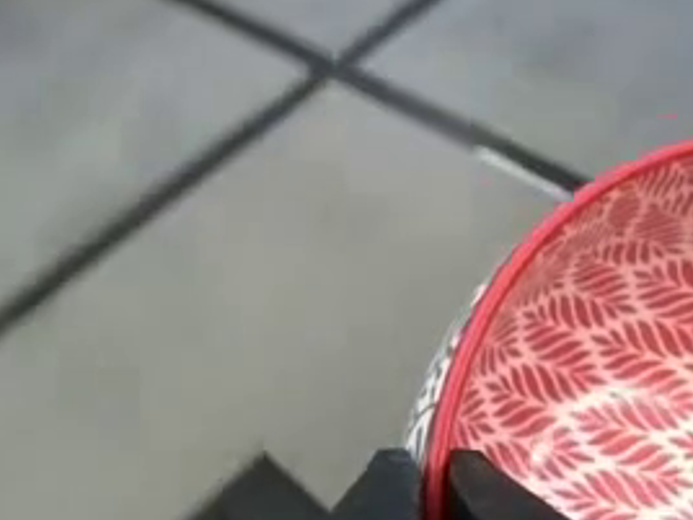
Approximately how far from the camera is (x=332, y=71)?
2069 millimetres

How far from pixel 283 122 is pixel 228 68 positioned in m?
0.286

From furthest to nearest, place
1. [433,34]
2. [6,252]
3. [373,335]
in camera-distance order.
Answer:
[433,34], [6,252], [373,335]

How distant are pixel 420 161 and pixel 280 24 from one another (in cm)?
68.4

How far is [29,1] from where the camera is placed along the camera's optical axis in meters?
2.499

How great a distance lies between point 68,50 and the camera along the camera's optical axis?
2.283 meters

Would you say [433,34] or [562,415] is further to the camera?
[433,34]

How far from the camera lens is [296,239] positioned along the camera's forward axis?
1684 mm

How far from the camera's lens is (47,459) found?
4.598ft

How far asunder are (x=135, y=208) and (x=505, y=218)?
2.551 feet

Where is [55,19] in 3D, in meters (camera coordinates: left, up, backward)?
(0.808, 0.661, -2.399)

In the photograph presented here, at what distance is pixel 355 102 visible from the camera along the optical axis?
1.958m

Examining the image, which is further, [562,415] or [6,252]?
[6,252]

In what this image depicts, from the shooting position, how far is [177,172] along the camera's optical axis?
6.146ft

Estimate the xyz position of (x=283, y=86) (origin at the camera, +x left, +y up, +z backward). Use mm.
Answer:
(151, 406, -2040)

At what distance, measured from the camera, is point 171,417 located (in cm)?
142.3

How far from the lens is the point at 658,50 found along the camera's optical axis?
6.396 ft

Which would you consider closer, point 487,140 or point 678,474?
point 678,474

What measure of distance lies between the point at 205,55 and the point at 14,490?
1225 millimetres

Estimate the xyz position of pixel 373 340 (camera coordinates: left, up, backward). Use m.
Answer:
(-0.048, -0.144, -1.479)

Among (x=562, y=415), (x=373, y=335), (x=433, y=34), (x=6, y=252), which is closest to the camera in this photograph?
(x=562, y=415)

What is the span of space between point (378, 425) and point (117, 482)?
43.9cm

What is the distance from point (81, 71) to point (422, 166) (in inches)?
38.78
